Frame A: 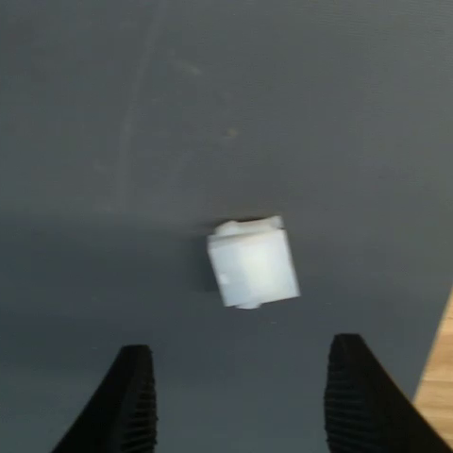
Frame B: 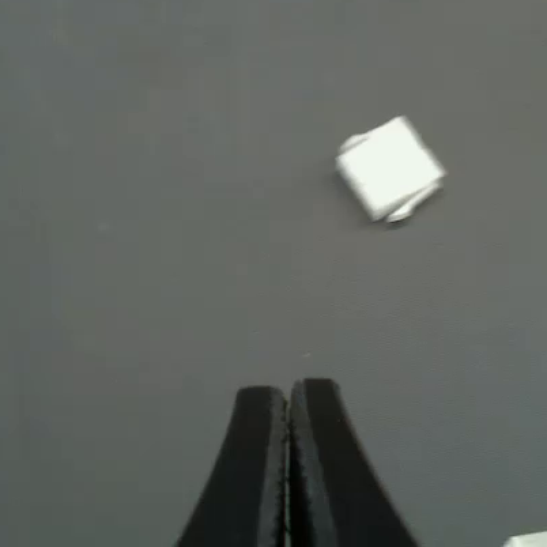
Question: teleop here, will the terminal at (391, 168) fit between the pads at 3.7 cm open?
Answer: Yes

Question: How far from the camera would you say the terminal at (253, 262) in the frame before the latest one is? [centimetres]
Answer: About 17.7 cm

